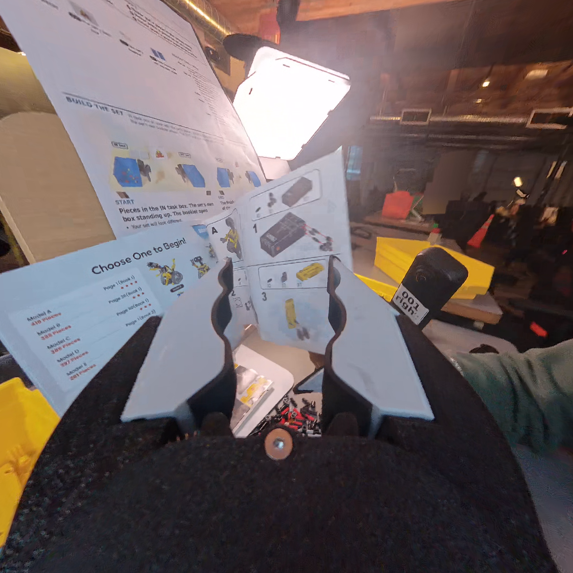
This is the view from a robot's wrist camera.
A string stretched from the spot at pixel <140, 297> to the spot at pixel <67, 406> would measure 8.1 centimetres.
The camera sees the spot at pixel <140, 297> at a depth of 19.8 centimetres.
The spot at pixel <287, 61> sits 44.0 centimetres from the camera.
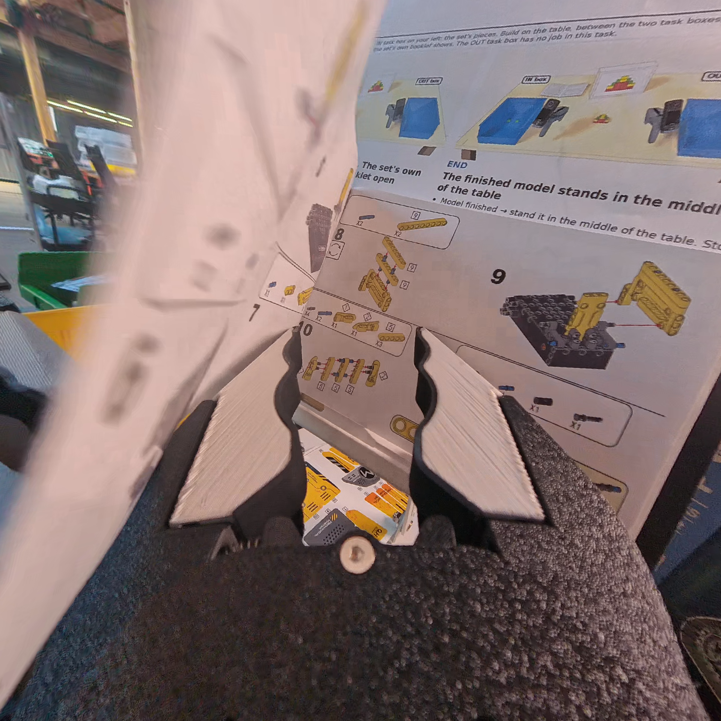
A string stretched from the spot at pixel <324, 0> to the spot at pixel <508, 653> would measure 14.4 centimetres.
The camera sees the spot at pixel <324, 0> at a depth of 8.0 centimetres.
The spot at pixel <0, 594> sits 4.9 centimetres from the camera.
